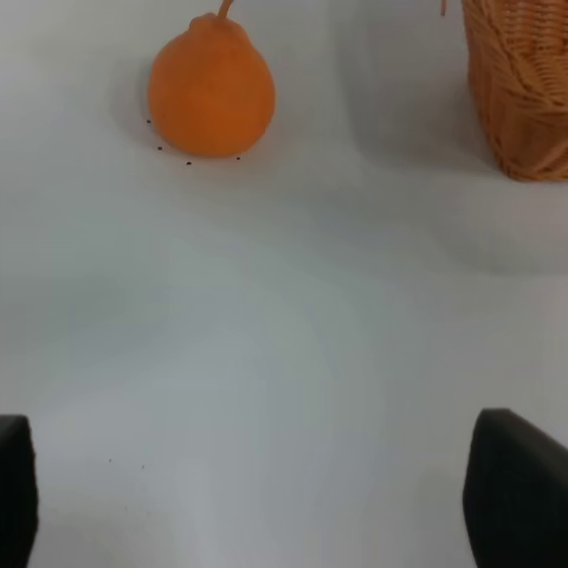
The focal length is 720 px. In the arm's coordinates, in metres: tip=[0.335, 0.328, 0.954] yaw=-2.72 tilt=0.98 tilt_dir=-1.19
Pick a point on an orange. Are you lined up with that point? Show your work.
Orange: pixel (211, 92)
Spot straight below the gripper: below the picture
Error right in the picture ≈ -0.002 m
Error up in the picture ≈ 0.302 m
Picture right, in the arm's axes = (cos(yaw), sin(yaw)) = (cos(-2.72), sin(-2.72)) = (-0.912, -0.409)
Picture up, in the arm's axes = (-sin(yaw), cos(yaw)) = (0.409, -0.912)
Move = error right × picture right + error up × picture up = -0.002 × (-0.912, -0.409) + 0.302 × (0.409, -0.912) = (0.125, -0.275) m
Target = tip + move = (0.335, 0.328) + (0.125, -0.275) = (0.460, 0.053) m
Length of the move = √(0.125² + (-0.275)²) = 0.302 m
Lined up (within 0.02 m)? 0.302 ≥ 0.02, so no
